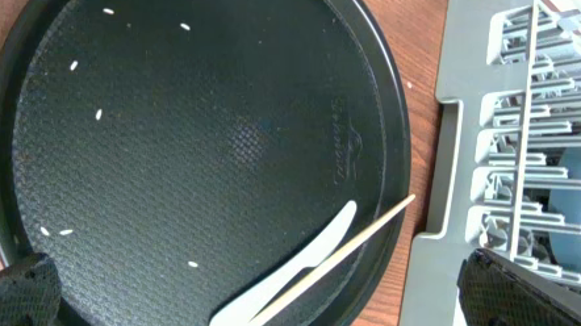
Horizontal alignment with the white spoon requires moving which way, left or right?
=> left
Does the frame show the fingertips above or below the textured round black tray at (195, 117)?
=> below
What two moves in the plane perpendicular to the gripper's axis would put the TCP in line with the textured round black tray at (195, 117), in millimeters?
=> left 49 millimetres, then down 65 millimetres
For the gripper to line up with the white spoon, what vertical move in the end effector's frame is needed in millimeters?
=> down 198 millimetres
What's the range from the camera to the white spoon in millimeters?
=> 327 millimetres
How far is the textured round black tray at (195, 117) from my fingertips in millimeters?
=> 234 millimetres
